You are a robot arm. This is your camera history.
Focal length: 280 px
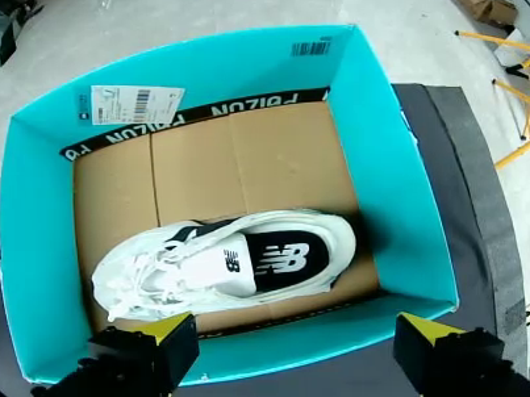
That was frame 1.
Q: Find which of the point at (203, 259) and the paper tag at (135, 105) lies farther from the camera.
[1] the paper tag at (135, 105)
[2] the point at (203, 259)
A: [1] the paper tag at (135, 105)
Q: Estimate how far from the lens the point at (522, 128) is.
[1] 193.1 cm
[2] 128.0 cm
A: [2] 128.0 cm
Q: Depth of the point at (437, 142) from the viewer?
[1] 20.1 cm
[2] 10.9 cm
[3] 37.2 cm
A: [3] 37.2 cm
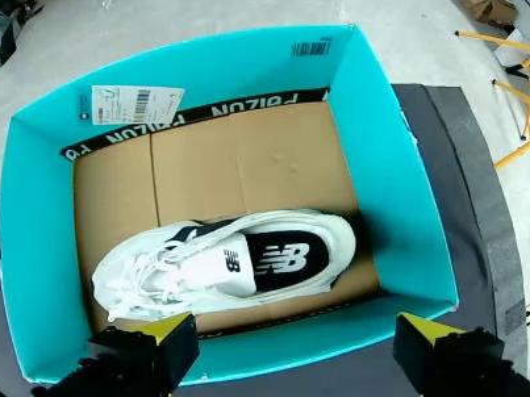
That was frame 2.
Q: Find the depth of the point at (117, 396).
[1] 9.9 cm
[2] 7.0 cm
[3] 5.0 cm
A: [3] 5.0 cm
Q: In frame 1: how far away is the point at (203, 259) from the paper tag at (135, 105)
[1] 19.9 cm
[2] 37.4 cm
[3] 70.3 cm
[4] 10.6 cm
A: [1] 19.9 cm
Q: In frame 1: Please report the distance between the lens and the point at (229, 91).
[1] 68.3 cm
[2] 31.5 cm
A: [2] 31.5 cm
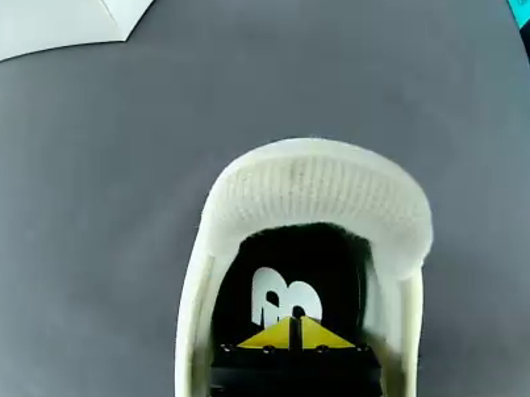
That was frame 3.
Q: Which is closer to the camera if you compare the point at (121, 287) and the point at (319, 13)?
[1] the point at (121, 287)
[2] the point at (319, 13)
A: [1] the point at (121, 287)
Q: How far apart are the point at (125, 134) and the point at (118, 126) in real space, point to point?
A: 1.0 cm
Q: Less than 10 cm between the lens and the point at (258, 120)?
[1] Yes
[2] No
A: [2] No
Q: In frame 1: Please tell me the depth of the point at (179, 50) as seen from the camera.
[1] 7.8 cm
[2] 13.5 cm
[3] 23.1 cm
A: [3] 23.1 cm
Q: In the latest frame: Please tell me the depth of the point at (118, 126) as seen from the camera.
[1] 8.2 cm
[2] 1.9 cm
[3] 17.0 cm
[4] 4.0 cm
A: [3] 17.0 cm
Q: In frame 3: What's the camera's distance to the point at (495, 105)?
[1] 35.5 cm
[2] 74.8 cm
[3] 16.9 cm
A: [3] 16.9 cm
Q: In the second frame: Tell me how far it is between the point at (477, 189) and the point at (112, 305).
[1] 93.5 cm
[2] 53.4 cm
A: [2] 53.4 cm
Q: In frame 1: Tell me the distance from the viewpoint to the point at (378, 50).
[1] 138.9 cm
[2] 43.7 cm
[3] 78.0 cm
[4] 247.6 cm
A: [1] 138.9 cm
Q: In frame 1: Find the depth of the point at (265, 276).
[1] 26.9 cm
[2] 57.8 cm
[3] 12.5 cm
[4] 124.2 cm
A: [1] 26.9 cm
